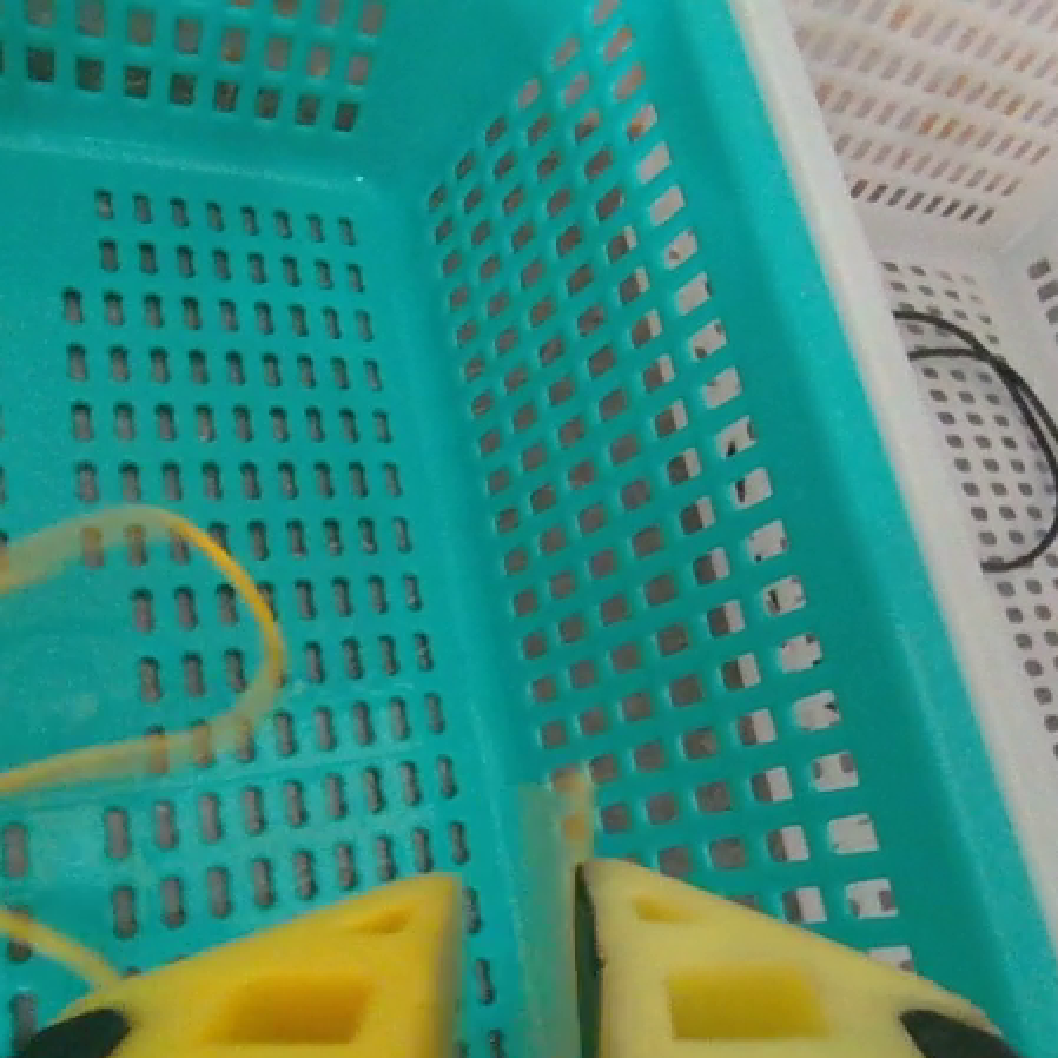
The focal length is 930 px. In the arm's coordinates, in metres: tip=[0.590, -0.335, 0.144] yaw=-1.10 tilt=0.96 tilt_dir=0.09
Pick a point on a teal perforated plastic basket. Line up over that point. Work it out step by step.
Teal perforated plastic basket: at (637, 472)
Going straight down, the gripper lands at: (261, 940)
Error right in the picture ≈ 0.056 m
Error up in the picture ≈ 0.090 m
Picture right, in the arm's axes = (cos(yaw), sin(yaw)) = (cos(-1.10), sin(-1.10)) = (0.454, -0.891)
Picture up, in the arm's axes = (-sin(yaw), cos(yaw)) = (0.891, 0.454)
Move = error right · picture right + error up · picture up = 0.056 · (0.454, -0.891) + 0.090 · (0.891, 0.454) = (0.106, -0.009) m
New position = tip + move = (0.590, -0.335) + (0.106, -0.009) = (0.696, -0.344) m
Length of the move = √(0.106² + (-0.009)²) = 0.106 m
Lined up before the move (within 0.02 m)? 0.106 ≥ 0.02, so no
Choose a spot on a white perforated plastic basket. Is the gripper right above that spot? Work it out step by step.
White perforated plastic basket: at (943, 166)
Going straight down, the gripper lands at: (261, 940)
Error right in the picture ≈ 0.217 m
Error up in the picture ≈ 0.270 m
Picture right, in the arm's axes = (cos(yaw), sin(yaw)) = (cos(-1.10), sin(-1.10)) = (0.454, -0.891)
Picture up, in the arm's axes = (-sin(yaw), cos(yaw)) = (0.891, 0.454)
Move = error right · picture right + error up · picture up = 0.217 · (0.454, -0.891) + 0.270 · (0.891, 0.454) = (0.339, -0.071) m
New position = tip + move = (0.590, -0.335) + (0.339, -0.071) = (0.929, -0.406) m
Length of the move = √(0.339² + (-0.071)²) = 0.346 m
Lined up (within 0.02 m)? 0.346 ≥ 0.02, so no
